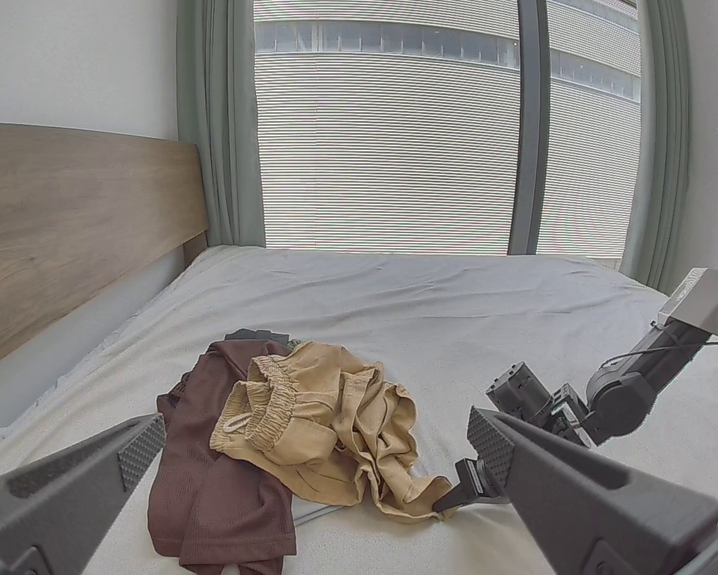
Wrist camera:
What's the camera's distance to the point at column 374, row 543 (mm)? Leave out the unit. 328
what is distance of the point at column 411, row 222 to the camera
In mm, please. Leave out the unit. 1605
From where this photo was taken, how far away is the point at column 96, row 23 (mm)? Leave out the unit. 523
How far apart, point to point, are the point at column 364, row 125 and the point at column 374, row 543 (mm)? Leave out the unit. 1507
